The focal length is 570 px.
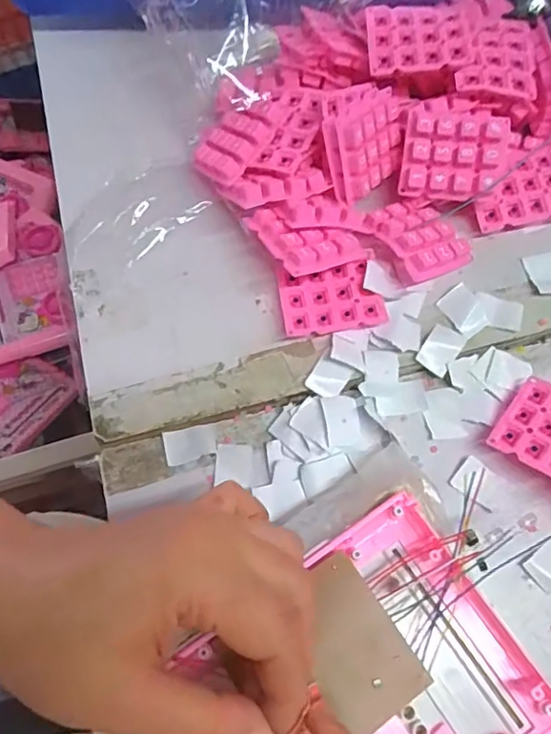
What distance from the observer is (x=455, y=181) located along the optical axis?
334mm

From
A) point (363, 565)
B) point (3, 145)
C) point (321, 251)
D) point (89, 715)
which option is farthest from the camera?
point (3, 145)

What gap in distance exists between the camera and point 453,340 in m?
0.332

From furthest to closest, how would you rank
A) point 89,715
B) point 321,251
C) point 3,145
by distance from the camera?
point 3,145
point 321,251
point 89,715

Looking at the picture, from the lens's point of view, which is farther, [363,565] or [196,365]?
[196,365]

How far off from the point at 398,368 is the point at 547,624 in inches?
6.03

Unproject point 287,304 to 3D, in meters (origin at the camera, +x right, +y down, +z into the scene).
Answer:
(0.007, -0.037, 0.337)

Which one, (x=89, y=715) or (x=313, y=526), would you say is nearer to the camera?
(x=89, y=715)

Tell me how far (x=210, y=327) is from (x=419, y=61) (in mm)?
202

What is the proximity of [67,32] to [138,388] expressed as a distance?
0.976 ft

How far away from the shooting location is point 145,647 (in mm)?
184

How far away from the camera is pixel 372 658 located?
0.251 metres

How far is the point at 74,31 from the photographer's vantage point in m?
0.429

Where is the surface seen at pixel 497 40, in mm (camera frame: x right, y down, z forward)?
(136, -200, 347)

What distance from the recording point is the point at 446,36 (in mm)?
339

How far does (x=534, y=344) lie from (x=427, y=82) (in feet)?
0.600

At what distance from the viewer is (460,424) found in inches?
12.84

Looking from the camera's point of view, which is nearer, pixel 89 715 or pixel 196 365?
pixel 89 715

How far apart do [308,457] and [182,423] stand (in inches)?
2.90

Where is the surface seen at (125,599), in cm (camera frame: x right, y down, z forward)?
(-4.8, 7.5, 18.2)

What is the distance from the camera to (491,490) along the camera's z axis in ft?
1.025

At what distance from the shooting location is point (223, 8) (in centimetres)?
39.7

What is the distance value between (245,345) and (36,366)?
0.482m
